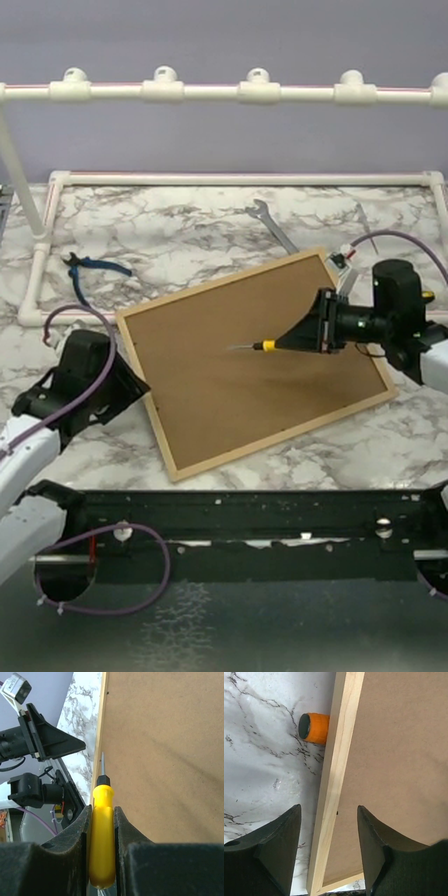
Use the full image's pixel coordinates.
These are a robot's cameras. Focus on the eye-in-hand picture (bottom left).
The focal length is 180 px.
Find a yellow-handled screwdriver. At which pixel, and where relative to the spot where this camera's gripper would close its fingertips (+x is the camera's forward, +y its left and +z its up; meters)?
(103,835), offset (-0.034, 0.001, -0.012)

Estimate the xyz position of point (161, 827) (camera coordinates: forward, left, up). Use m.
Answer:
(0.265, -0.072, -0.063)

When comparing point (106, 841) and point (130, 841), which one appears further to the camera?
point (106, 841)

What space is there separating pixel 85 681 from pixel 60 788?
0.321m

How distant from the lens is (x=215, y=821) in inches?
7.91

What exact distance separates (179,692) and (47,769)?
1.706ft

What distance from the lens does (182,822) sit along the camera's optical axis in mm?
236

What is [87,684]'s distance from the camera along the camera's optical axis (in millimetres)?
513

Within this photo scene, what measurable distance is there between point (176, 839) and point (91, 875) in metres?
0.180

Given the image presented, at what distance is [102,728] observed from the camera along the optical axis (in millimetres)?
372

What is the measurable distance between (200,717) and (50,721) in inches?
24.67

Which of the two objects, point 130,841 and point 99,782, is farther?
point 99,782

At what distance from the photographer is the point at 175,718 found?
236 millimetres

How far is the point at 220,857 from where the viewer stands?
3.3 cm

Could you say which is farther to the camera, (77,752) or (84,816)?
(77,752)

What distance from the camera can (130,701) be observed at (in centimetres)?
30.4

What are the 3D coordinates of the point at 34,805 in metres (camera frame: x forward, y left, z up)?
(0.507, 0.216, -0.060)

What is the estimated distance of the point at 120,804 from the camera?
13.46 inches
